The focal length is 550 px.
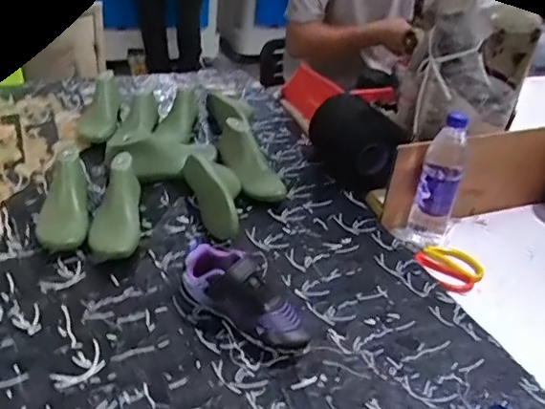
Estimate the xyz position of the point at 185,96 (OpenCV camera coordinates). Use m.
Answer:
(-0.184, -0.226, 1.149)

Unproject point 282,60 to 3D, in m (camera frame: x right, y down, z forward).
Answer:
(0.039, -0.556, 2.112)

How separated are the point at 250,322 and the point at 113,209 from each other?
0.972 ft

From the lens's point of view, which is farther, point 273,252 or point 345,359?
point 273,252

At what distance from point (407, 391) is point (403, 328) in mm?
107

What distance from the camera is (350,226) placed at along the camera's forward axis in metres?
0.936

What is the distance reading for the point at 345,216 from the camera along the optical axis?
968mm

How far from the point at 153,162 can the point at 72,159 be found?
135 millimetres

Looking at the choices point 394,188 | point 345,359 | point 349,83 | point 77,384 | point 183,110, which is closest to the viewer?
point 77,384

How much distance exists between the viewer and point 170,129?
1130mm

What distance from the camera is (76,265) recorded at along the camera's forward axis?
78.5 centimetres

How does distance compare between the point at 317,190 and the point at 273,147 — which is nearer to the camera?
the point at 317,190

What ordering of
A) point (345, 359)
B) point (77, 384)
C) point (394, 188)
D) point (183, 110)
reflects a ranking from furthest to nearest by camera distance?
point (183, 110), point (394, 188), point (345, 359), point (77, 384)

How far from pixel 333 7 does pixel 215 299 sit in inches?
54.13

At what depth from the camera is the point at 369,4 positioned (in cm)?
207.5

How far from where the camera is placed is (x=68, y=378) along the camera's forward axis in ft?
2.035

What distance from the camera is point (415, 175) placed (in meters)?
0.911

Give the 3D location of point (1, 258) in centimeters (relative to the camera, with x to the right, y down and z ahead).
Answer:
(-38.7, 7.7, 78.1)

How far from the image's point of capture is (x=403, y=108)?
1157mm

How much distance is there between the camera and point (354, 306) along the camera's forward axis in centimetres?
75.0

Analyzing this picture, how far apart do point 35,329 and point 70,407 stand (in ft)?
0.451

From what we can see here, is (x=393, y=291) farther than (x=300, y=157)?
No

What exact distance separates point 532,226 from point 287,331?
0.664 metres
